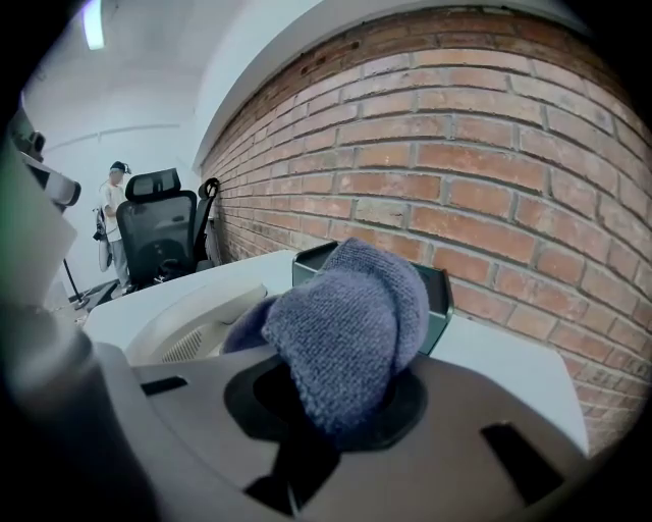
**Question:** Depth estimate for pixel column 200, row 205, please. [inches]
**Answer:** Roughly 36.5 in.

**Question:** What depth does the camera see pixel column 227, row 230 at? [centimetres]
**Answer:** Roughly 105.0 cm.

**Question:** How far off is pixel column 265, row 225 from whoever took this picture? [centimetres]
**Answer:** Roughly 62.4 cm.

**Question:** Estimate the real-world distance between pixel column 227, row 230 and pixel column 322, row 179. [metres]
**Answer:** Roughly 1.026 m.

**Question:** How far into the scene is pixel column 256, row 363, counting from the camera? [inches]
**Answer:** Roughly 2.5 in.

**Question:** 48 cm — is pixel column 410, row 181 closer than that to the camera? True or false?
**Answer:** True.

